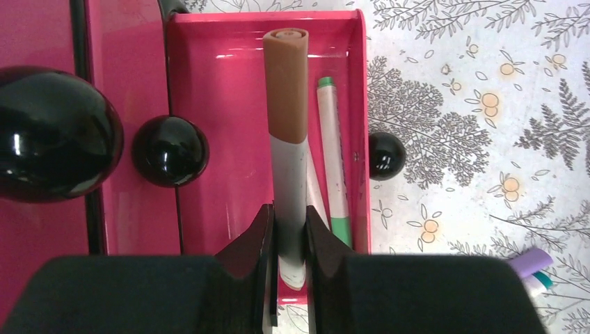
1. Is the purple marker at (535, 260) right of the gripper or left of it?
Right, I think.
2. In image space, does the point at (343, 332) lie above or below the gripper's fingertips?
The point at (343, 332) appears below the gripper's fingertips in the picture.
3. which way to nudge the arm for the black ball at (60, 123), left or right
The black ball at (60, 123)? left.
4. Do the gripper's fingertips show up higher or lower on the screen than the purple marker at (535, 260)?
In the photo, the gripper's fingertips appear higher than the purple marker at (535, 260).
